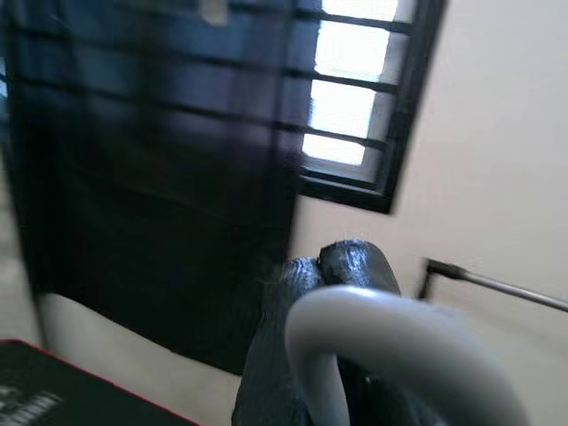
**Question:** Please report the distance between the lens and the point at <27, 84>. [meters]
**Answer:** ~0.818 meters

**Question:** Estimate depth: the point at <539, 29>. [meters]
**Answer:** ~0.582 meters

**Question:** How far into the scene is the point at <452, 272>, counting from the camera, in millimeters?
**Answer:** ~666 millimeters

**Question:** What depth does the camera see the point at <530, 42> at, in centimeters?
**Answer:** ~58.8 centimeters

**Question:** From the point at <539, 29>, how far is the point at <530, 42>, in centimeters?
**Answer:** ~2.0 centimeters

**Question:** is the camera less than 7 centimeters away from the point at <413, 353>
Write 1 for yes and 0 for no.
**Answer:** 1

